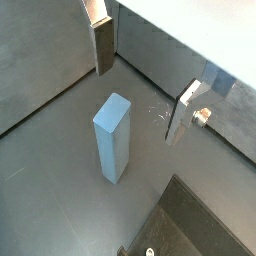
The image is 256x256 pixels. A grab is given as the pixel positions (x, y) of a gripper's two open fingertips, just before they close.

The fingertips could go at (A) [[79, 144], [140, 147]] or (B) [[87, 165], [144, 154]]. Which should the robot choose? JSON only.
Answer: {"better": "A", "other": "slips"}

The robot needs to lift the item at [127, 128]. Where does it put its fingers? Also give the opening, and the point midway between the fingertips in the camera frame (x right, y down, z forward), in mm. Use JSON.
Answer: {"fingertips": [[86, 136], [139, 128]], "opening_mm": 67, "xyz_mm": [-15, 3, 199]}

